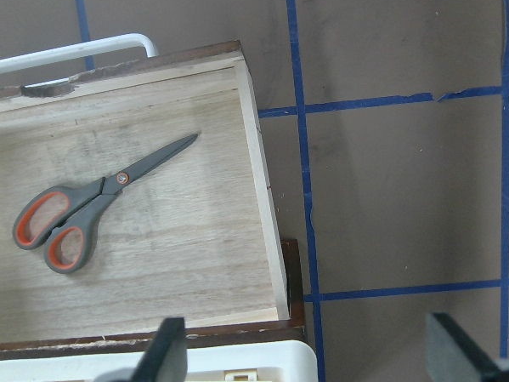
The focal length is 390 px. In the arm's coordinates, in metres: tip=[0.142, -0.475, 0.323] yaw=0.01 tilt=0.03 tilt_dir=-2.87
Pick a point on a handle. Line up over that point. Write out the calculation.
Handle: at (76, 198)
Where the gripper would land: (293, 197)
Gap right in the picture: about -0.204 m
Gap up in the picture: about 0.021 m
Picture right, in the arm's axes = (cos(yaw), sin(yaw)) = (cos(0.01), sin(0.01)) = (1.000, 0.010)
Picture up, in the arm's axes = (-sin(yaw), cos(yaw)) = (-0.010, 1.000)
Move = gap right * picture right + gap up * picture up = -0.204 * (1.000, 0.010) + 0.021 * (-0.010, 1.000) = (-0.204, 0.019) m
Target = tip + move = (0.142, -0.475) + (-0.204, 0.019) = (-0.062, -0.456) m
Distance to move = sqrt((-0.204)^2 + 0.019^2) = 0.205 m
Already lined up (within 0.02 m)? 0.205 >= 0.02, so no
